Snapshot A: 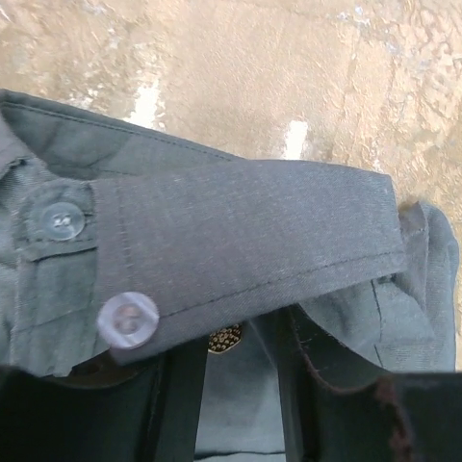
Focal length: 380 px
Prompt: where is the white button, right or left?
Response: left

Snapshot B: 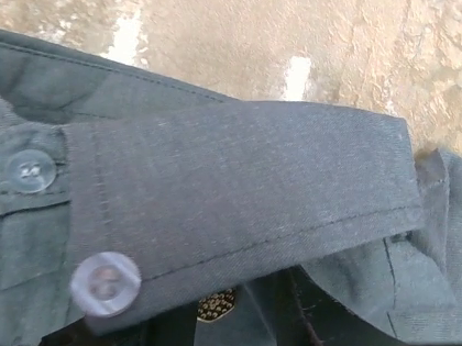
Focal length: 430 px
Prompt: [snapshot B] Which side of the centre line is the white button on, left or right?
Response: left

